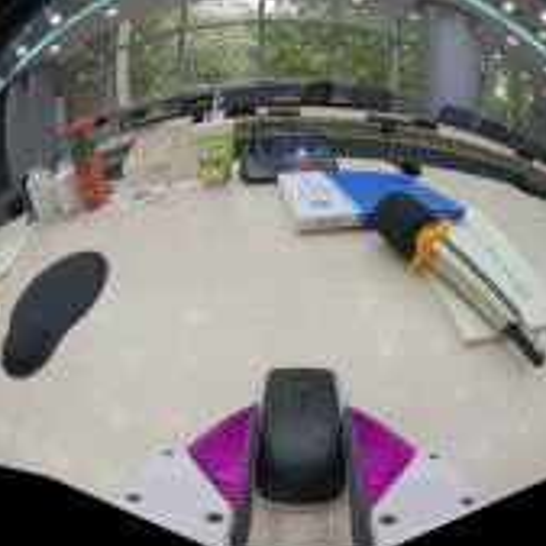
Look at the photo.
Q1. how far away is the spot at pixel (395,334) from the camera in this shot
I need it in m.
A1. 0.24 meters

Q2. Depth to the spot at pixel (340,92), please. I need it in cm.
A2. 377 centimeters

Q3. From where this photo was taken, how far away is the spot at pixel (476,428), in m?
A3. 0.16 meters

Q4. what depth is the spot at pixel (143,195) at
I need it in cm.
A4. 56 centimeters

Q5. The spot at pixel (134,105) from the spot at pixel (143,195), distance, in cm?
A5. 526 centimeters

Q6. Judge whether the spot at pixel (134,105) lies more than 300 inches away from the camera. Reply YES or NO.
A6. NO

